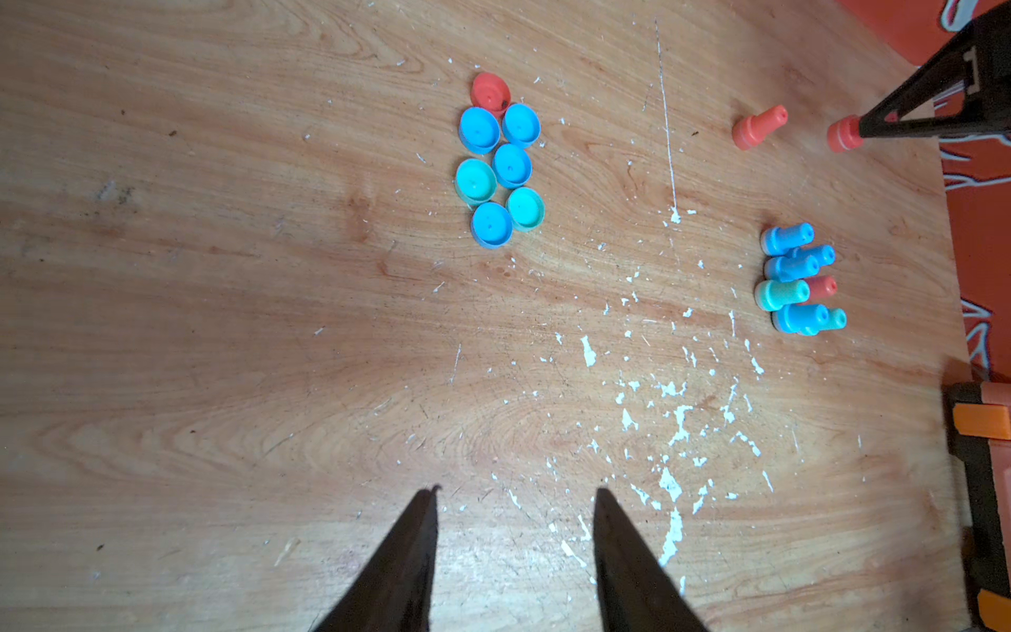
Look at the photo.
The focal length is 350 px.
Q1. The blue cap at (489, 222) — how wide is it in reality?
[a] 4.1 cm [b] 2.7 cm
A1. [b]

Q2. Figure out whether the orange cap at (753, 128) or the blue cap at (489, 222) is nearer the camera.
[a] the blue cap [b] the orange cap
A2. [a]

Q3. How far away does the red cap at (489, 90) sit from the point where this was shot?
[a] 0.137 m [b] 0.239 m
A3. [b]

